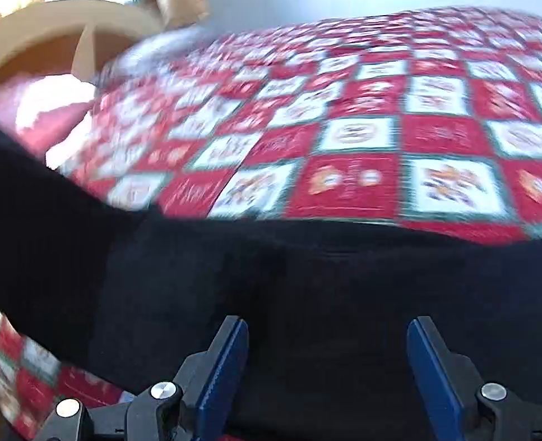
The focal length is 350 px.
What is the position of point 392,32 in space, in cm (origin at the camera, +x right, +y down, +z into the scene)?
(32.4, -54.1, 83.4)

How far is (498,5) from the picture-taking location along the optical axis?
157.7 centimetres

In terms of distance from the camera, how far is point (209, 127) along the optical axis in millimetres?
530

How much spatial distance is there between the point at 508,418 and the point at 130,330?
0.245 meters

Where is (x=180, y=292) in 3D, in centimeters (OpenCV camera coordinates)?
(-6.8, 5.1, 24.4)

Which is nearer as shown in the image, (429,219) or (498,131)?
(429,219)

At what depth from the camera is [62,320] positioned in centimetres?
25.7

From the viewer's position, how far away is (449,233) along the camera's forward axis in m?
0.223

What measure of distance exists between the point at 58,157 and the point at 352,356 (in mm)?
806

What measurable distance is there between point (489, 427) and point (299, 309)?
149mm

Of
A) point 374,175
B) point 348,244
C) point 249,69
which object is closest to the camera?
point 348,244

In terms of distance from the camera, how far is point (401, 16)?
1117 millimetres

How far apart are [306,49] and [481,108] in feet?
1.918

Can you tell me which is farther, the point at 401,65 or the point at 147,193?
the point at 401,65

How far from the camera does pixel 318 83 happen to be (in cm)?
57.3

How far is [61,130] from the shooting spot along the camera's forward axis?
33.26 inches

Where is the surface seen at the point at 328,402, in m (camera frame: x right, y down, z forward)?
(0.027, 0.092, 0.155)

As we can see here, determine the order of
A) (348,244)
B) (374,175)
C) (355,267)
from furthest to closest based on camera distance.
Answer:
(374,175) > (348,244) > (355,267)

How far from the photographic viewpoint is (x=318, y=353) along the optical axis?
17.5 cm

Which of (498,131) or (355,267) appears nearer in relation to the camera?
(355,267)

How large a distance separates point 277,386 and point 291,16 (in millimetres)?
2524

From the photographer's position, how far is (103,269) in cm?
28.8

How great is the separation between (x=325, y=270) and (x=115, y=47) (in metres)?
1.710
